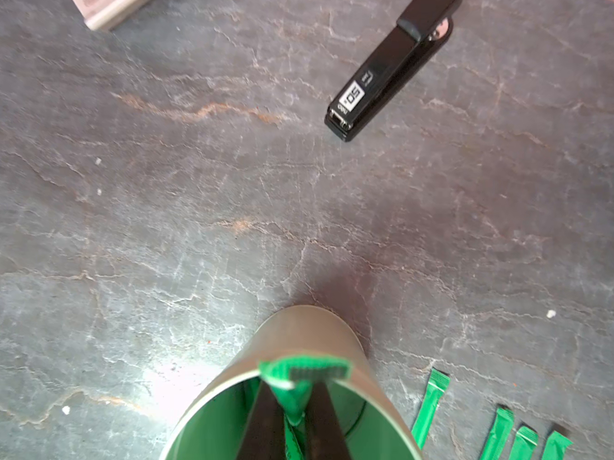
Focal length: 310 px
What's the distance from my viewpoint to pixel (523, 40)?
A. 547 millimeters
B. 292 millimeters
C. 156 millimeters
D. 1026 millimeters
B
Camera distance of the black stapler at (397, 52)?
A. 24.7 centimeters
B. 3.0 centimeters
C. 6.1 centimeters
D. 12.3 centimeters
A
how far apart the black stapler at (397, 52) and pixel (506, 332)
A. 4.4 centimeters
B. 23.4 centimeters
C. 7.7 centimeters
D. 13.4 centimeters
B
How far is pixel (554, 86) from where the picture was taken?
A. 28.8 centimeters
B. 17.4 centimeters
A
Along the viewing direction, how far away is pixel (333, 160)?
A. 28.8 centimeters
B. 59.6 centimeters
A
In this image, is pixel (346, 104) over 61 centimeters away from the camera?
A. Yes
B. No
B
